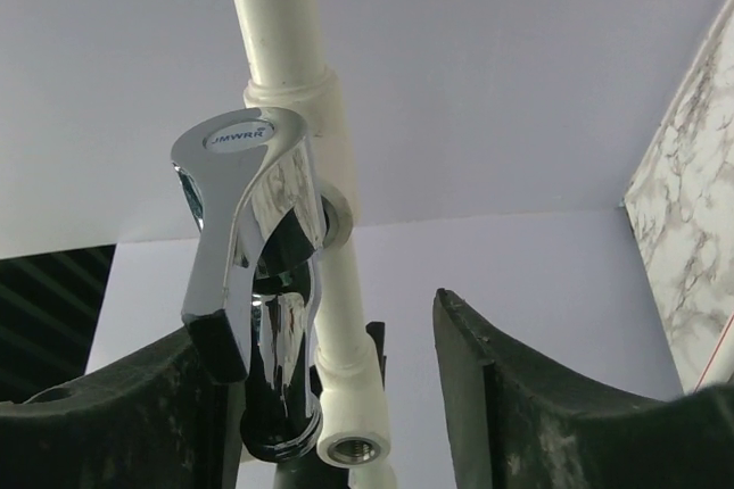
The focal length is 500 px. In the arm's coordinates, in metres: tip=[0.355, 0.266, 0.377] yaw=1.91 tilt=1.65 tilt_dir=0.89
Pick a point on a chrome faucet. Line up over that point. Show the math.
Chrome faucet: pixel (244, 225)
Where the gripper would land: right of the picture
Error right in the picture: about -0.069 m
Error up in the picture: about -0.012 m
Picture right, in the arm's axes = (cos(yaw), sin(yaw)) = (cos(1.91), sin(1.91)) = (-0.333, 0.943)
Picture up, in the arm's axes = (-sin(yaw), cos(yaw)) = (-0.943, -0.333)
Move = error right * picture right + error up * picture up = -0.069 * (-0.333, 0.943) + (-0.012) * (-0.943, -0.333) = (0.034, -0.061) m
Goal = tip + move = (0.355, 0.266) + (0.034, -0.061) = (0.389, 0.205) m
Distance to move = sqrt(0.034^2 + (-0.061)^2) = 0.070 m
Lined up before moving (within 0.02 m)? 0.070 >= 0.02, so no
